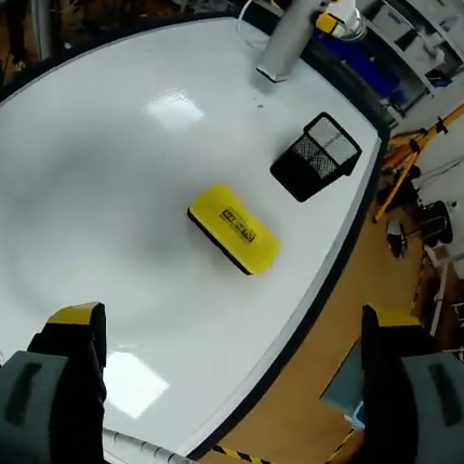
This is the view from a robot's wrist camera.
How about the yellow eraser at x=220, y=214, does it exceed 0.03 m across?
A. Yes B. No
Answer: A
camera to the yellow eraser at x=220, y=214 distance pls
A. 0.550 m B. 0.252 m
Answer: B
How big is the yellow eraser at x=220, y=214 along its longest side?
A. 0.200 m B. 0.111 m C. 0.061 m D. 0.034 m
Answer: B
